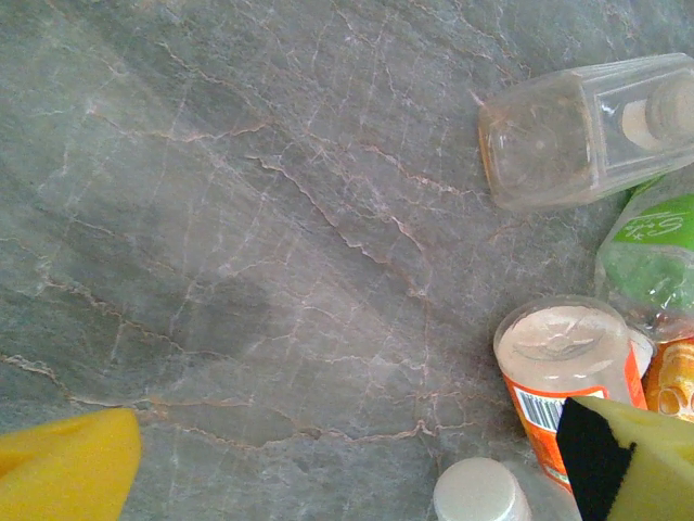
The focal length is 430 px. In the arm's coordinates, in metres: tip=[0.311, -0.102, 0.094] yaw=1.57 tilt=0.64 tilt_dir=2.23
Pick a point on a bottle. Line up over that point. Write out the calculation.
Bottle: at (575, 136)
Where the gripper would land: (240, 338)
Gap right in the image ≈ 0.124 m
Gap up in the image ≈ 0.077 m
Image right, in the arm's axes = (cos(yaw), sin(yaw)) = (cos(1.57), sin(1.57)) = (0.001, 1.000)
Image up, in the arm's axes = (-sin(yaw), cos(yaw)) = (-1.000, 0.001)
Move = gap right × image right + gap up × image up = 0.124 × (0.001, 1.000) + 0.077 × (-1.000, 0.001) = (-0.077, 0.124) m
Goal = tip + move = (0.311, -0.102) + (-0.077, 0.124) = (0.234, 0.022) m
Length of the move = √((-0.077)² + 0.124²) = 0.146 m
Lined up before moving (within 0.02 m)? 0.146 ≥ 0.02, so no
